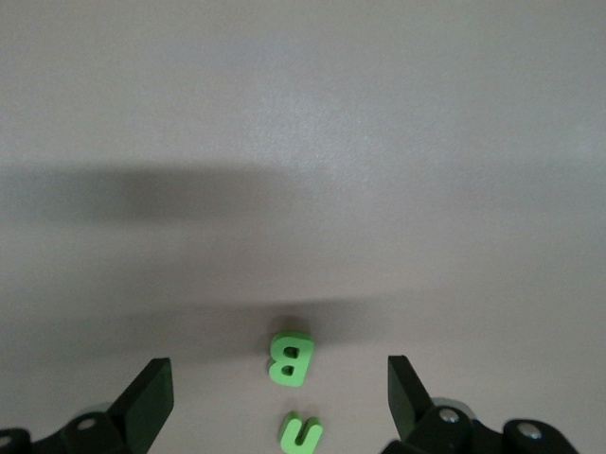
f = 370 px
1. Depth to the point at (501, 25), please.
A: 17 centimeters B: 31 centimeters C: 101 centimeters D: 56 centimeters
A
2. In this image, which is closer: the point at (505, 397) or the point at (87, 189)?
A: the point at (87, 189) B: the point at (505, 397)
A
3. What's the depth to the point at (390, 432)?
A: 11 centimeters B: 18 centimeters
B
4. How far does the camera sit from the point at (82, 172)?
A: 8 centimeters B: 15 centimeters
B
